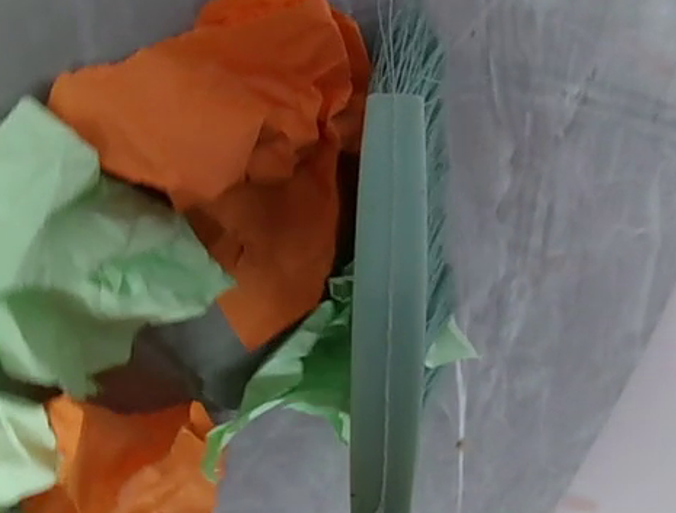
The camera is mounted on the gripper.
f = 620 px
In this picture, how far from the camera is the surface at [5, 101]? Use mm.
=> ~97 millimetres
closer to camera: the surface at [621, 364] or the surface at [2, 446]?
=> the surface at [2, 446]
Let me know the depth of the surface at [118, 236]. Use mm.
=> ~109 millimetres
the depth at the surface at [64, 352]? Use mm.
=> ~111 millimetres
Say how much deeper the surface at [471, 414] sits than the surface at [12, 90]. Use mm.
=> ~155 millimetres
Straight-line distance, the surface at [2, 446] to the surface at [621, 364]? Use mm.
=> ~372 millimetres
